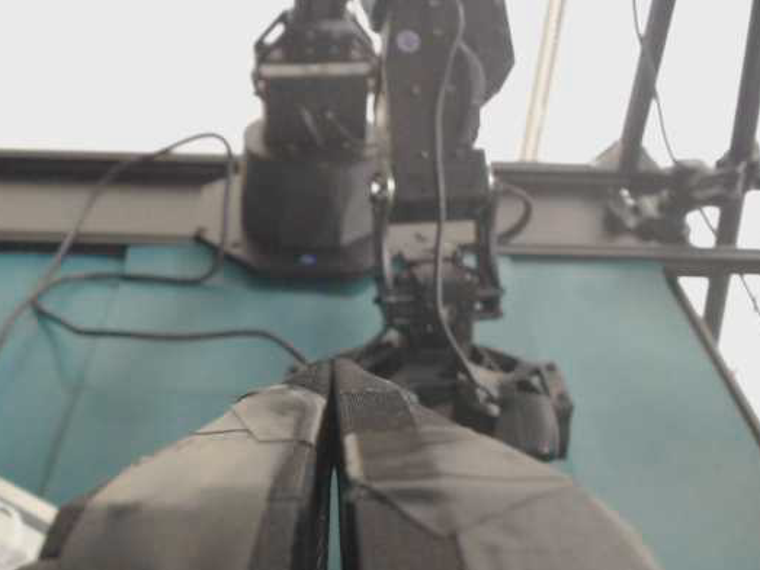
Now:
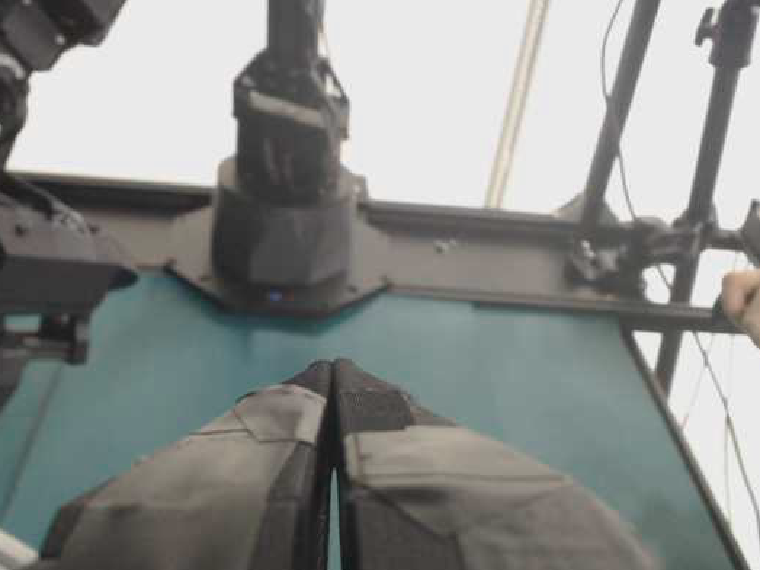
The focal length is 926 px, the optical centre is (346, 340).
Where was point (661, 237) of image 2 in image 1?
[704, 180]
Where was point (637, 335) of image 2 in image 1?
[682, 280]
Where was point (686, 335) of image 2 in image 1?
[734, 278]
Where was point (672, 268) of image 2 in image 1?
[716, 210]
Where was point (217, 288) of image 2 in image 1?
[249, 254]
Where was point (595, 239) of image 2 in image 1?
[634, 186]
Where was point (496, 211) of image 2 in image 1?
[532, 164]
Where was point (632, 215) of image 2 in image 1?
[673, 159]
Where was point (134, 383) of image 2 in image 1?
[170, 351]
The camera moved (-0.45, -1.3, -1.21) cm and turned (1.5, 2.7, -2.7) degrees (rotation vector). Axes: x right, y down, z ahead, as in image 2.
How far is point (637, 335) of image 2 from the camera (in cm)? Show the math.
Same point in image 1: (682, 280)
Lens distortion: small
Corrected for the turn = (682, 280) rotated by (-1.5, -2.7, 2.7) degrees = (635, 320)
Parallax in y = 320 - 335 = -15 px
Pixels from centre = 320 - 340 = -20 px
Depth = (focal length × move down - pixels from centre × move ahead) / parallax = (926 × (-1.3) - (-20) × (-1.21)) / (-15) = (-1203.8 - 24.2) / (-15) = -1228 / (-15) = 81.9 cm
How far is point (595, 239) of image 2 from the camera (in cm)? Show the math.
Same point in image 1: (634, 186)
Lens distortion: small
Corrected for the turn = (634, 186) rotated by (-1.5, -2.7, 2.7) degrees = (592, 225)
Parallax in y = 225 - 239 = -14 px
Pixels from centre = 225 - 340 = -115 px
Depth = (focal length × move down - pixels from centre × move ahead) / parallax = (926 × (-1.3) - (-115) × (-1.21)) / (-14) = (-1203.8 - 139.15) / (-14) = -1342.95 / (-14) = 95.9 cm
